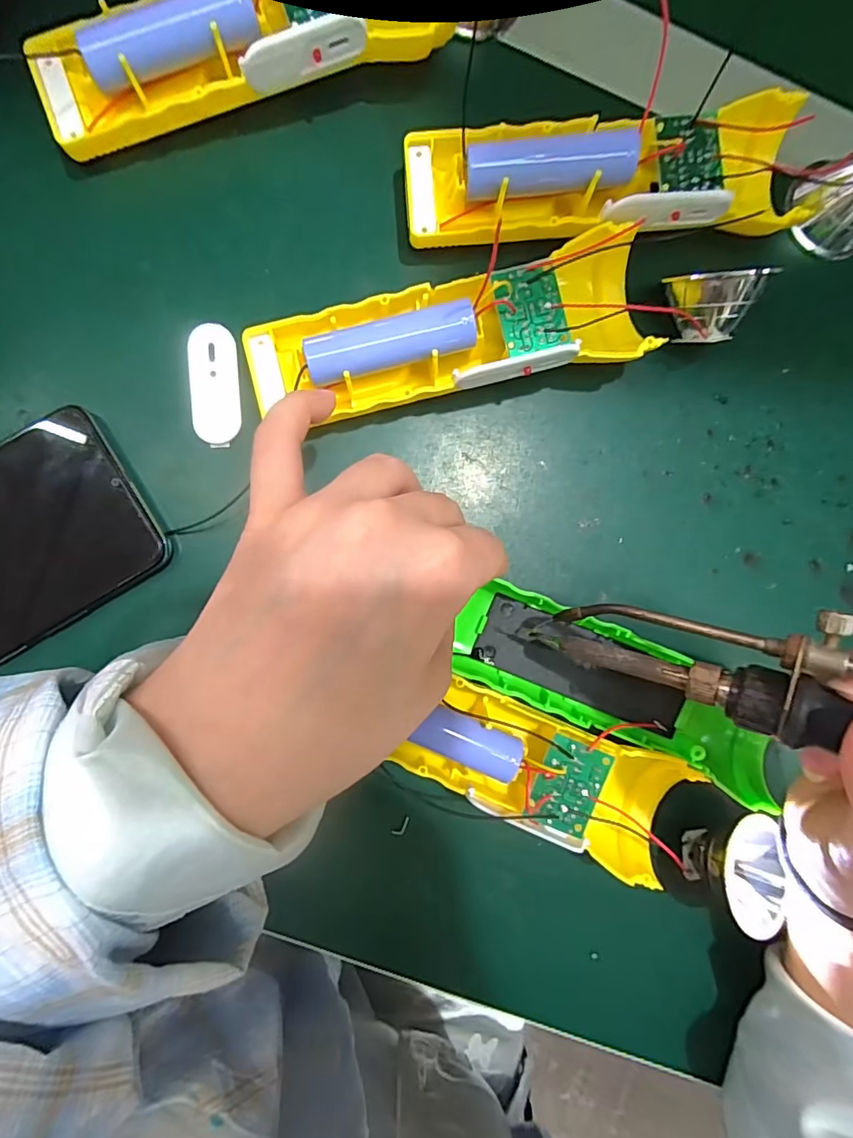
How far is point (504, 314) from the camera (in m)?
0.19
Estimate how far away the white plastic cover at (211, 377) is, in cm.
21.2
